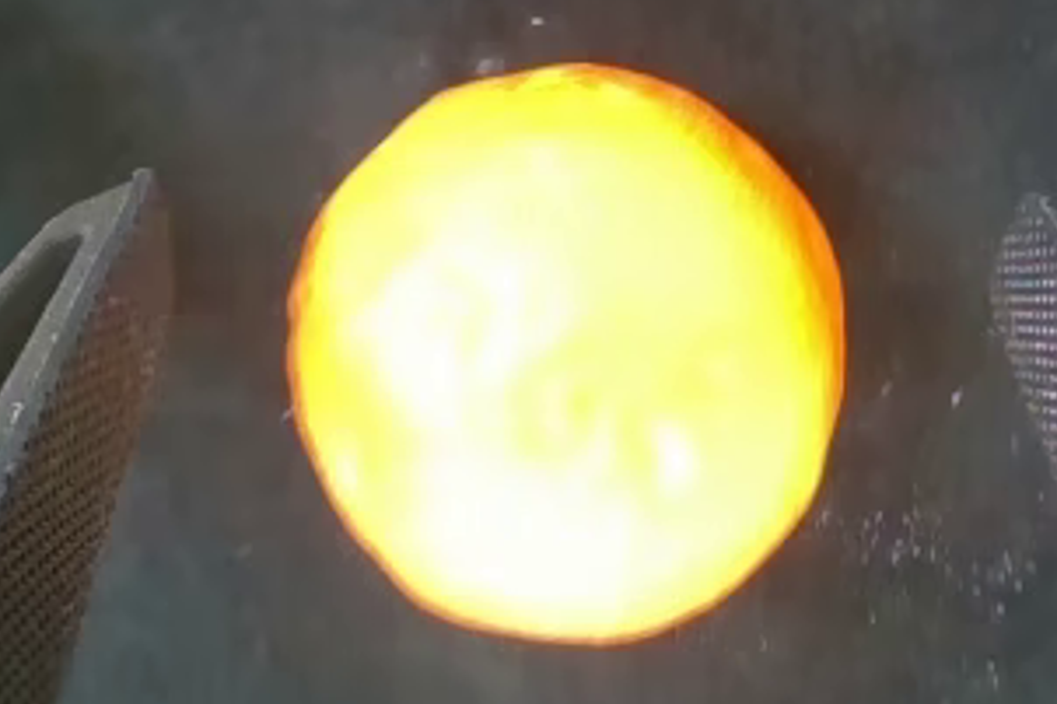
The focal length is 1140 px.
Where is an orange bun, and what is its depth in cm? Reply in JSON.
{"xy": [568, 355], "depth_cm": 11.9}
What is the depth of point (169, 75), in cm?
18.3
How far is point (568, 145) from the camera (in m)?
0.123
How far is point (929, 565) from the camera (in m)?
0.193
